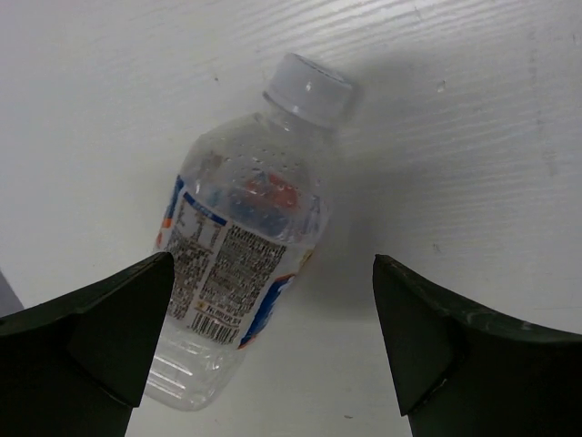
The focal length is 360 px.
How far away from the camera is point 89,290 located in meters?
0.101

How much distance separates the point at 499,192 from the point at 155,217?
0.630 feet

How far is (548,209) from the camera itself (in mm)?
168

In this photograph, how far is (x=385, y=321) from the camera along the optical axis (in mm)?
131

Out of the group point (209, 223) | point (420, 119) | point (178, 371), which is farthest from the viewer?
point (178, 371)

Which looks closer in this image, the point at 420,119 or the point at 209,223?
the point at 209,223

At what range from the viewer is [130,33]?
177 millimetres

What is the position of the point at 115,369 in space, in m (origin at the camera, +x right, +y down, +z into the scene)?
(-0.048, 0.042, 0.101)

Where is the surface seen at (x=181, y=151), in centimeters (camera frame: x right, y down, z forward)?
(-5.7, -3.9, 19.9)

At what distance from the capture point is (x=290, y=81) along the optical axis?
14.6 centimetres

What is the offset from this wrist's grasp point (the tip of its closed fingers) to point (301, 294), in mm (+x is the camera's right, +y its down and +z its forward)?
(16, 29, 74)

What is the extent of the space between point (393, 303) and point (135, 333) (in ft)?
0.281

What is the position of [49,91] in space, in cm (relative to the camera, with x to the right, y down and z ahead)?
(-13.4, -7.4, 20.1)

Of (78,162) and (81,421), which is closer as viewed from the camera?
(81,421)

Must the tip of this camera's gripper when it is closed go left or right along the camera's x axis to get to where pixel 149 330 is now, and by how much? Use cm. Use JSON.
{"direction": "left", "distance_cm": 4.2}

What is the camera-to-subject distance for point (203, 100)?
0.183m

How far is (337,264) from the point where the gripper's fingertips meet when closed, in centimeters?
7.0

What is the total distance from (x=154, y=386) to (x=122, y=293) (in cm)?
11.8

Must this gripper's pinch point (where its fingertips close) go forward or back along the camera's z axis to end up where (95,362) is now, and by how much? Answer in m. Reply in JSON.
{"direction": "back", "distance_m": 0.059}

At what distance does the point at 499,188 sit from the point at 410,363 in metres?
0.109

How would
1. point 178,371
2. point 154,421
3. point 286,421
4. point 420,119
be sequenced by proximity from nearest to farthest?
point 420,119 < point 178,371 < point 286,421 < point 154,421

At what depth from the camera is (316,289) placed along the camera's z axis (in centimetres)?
21.9

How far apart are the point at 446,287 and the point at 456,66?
114 mm

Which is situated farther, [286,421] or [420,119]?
[286,421]

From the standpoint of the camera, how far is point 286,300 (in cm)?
22.8

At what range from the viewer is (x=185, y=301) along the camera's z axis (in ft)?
0.525

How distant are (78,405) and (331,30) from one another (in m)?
0.163
